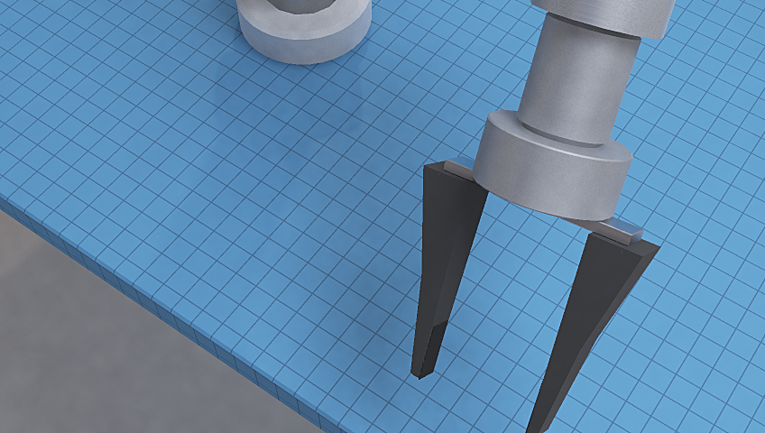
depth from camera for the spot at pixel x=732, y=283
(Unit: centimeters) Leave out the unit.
68.3
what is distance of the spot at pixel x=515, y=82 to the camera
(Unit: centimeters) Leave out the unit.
78.0
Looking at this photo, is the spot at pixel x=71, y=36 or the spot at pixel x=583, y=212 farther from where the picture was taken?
spot at pixel x=71, y=36
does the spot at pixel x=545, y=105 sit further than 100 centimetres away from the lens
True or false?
False
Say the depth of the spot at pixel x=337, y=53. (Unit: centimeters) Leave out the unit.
78.7
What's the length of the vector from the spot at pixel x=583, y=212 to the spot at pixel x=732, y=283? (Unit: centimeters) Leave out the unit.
26.9
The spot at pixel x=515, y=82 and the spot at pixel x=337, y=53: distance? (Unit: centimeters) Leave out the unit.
13.6
